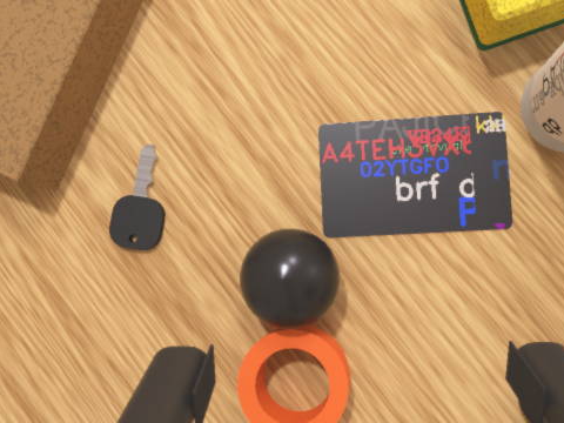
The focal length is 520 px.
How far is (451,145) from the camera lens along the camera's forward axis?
0.768ft

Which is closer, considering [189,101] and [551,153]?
[551,153]

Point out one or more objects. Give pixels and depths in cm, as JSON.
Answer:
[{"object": "key", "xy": [139, 209], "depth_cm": 25.4}, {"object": "ball", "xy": [289, 279], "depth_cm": 20.0}, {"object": "card", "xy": [415, 175], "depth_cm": 23.6}]

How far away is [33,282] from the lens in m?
0.265

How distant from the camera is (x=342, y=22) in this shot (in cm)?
24.8

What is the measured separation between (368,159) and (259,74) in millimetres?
68

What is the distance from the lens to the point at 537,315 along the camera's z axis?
22.3 cm

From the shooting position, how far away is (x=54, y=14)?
23.9cm

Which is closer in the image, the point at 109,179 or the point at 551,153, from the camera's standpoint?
the point at 551,153

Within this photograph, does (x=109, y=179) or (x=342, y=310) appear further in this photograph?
(x=109, y=179)

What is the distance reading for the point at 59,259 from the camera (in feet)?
0.864

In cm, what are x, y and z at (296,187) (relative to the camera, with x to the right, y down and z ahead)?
(0.7, -1.1, 24.6)

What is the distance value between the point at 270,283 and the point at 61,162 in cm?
12.8

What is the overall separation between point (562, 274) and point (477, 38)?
0.113 metres

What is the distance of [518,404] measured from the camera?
0.727 ft

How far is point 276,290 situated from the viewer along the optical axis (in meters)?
0.201

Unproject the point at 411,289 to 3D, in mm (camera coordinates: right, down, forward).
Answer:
(59, 36, 233)

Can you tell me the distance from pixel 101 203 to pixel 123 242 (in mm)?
24
